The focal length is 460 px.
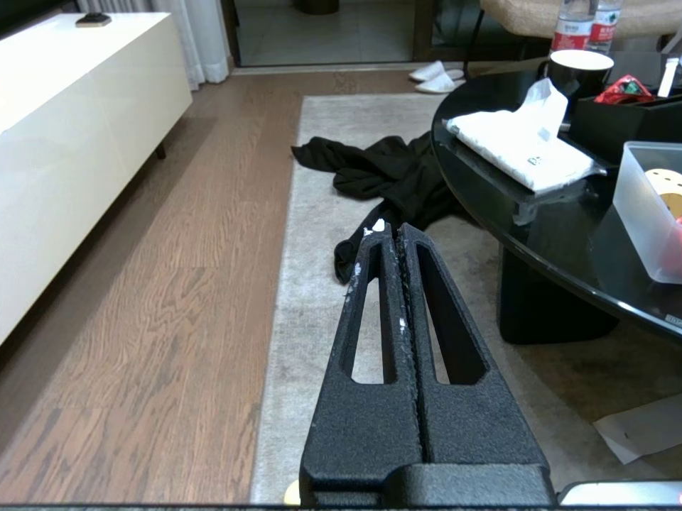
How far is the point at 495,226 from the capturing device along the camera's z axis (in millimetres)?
558

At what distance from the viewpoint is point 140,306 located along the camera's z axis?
3.526 feet

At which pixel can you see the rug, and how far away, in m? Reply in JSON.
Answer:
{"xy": [320, 284], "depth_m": 1.121}

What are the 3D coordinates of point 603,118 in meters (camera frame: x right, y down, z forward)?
(0.369, -0.192, 0.646)

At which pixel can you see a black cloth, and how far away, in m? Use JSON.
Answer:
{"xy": [391, 174], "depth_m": 1.399}

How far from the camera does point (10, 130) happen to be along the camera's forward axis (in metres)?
0.86

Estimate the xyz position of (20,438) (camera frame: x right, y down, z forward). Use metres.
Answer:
(-0.570, 0.327, 0.844)

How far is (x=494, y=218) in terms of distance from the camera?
0.57 metres

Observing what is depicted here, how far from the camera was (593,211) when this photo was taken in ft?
1.88

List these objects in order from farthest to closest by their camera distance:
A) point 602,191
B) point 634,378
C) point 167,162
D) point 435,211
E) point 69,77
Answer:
point 167,162, point 435,211, point 69,77, point 634,378, point 602,191

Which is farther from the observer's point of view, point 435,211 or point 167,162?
point 167,162

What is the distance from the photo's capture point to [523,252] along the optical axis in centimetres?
52.4

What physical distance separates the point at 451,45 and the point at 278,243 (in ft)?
5.73

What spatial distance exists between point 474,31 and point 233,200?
147.6 cm

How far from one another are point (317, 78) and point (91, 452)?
6.077ft

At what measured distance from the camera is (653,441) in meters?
0.77

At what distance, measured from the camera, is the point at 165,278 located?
1146mm

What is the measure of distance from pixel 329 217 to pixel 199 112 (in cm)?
90.9

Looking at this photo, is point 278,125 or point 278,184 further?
point 278,125

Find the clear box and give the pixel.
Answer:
(639, 213)
